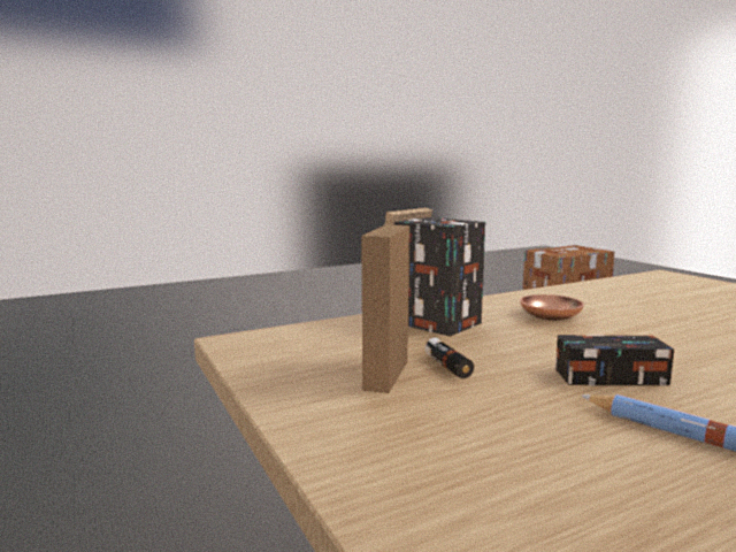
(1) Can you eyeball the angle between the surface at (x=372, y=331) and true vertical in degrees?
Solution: 0
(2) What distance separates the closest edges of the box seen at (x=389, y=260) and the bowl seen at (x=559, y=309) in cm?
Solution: 23
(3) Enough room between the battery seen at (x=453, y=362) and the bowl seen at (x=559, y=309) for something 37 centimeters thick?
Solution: No.
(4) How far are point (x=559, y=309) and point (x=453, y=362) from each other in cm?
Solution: 24
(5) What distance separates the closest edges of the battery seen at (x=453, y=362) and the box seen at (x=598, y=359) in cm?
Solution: 9
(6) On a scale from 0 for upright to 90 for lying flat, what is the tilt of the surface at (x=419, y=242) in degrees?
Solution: 0
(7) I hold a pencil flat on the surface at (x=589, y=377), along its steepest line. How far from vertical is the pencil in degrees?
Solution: 0
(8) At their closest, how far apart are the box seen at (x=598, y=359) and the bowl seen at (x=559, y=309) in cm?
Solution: 16
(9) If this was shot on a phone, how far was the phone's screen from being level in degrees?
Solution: 78
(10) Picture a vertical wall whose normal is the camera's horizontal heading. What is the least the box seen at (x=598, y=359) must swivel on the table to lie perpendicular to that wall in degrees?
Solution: 88
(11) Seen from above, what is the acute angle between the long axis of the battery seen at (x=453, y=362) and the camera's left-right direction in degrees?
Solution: 70
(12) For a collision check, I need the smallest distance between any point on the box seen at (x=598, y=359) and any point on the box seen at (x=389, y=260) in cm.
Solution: 15
